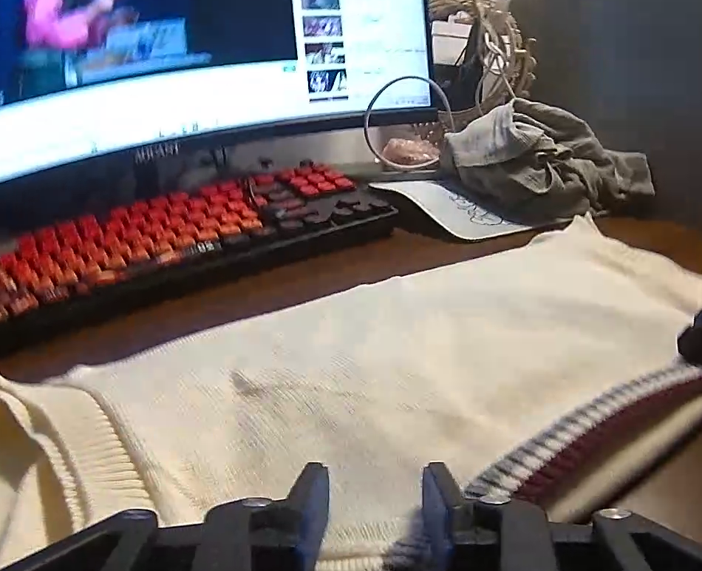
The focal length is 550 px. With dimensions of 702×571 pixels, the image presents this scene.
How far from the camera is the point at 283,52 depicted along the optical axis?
494 mm

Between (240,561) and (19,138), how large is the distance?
0.445 m

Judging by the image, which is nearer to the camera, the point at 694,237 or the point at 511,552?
the point at 511,552

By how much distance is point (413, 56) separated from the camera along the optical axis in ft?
1.845

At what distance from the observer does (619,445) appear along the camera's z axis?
0.173m

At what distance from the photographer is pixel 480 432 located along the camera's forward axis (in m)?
0.185

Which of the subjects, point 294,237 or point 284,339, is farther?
point 294,237

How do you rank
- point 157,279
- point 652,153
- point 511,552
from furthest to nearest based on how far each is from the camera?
point 652,153 > point 157,279 > point 511,552

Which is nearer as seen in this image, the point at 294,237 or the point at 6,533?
the point at 6,533

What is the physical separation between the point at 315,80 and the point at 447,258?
9.19 inches

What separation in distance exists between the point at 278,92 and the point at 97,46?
17.7 cm

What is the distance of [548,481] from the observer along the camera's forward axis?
0.156 m

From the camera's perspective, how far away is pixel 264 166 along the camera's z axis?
59.6cm

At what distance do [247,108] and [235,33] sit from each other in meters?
0.074

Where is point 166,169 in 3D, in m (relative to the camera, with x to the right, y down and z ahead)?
(-0.192, -0.124, 0.546)

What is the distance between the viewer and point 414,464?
171 mm

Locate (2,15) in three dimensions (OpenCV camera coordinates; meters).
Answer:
(-0.293, -0.236, 0.355)

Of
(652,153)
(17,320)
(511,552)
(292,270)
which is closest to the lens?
(511,552)

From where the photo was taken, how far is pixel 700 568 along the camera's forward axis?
0.211ft

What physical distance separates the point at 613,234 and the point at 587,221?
0.077 meters

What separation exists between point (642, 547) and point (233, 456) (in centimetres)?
14.0

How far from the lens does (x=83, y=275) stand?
36.3cm

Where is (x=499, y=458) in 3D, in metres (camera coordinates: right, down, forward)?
(0.049, 0.056, 0.171)
